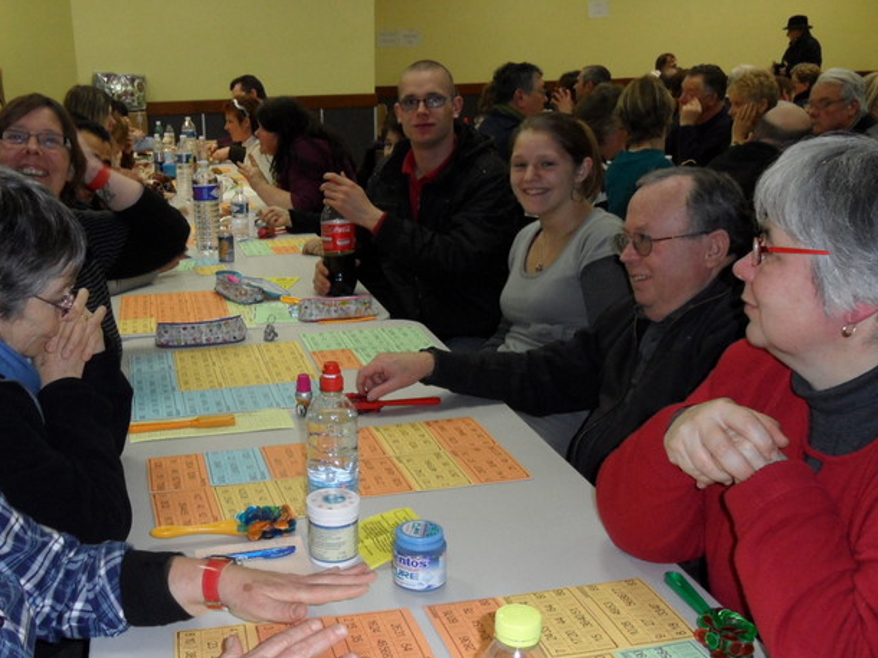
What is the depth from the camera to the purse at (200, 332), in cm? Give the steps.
Edges: (155, 337), (246, 329)
Real span parallel to the image plane ≈ 21.6 cm
Apparent span = √((246 - 155)² + (337 - 329)²) = 91 px
Focal length ≈ 960 px
Depth = focal length × real span / apparent span = 960 × 21.6 / 91 = 227.9 cm
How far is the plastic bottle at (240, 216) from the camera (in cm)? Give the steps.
Edges: (240, 186), (244, 240)
Real span parallel to the image plane ≈ 20.9 cm
Apparent span = √((244 - 240)² + (240 - 186)²) = 54 px
Depth = focal length × real span / apparent span = 960 × 20.9 / 54 = 371.6 cm
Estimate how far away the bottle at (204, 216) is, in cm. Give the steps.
Edges: (206, 162), (206, 260)
Real span parallel to the image plane ≈ 32.7 cm
Apparent span = 260 - 162 = 98 px
Depth = focal length × real span / apparent span = 960 × 32.7 / 98 = 320.3 cm
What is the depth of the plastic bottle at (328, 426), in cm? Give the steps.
Edges: (330, 361), (333, 488)
Real span parallel to the image plane ≈ 17.4 cm
Apparent span = √((333 - 330)² + (488 - 361)²) = 127 px
Depth = focal length × real span / apparent span = 960 × 17.4 / 127 = 131.5 cm
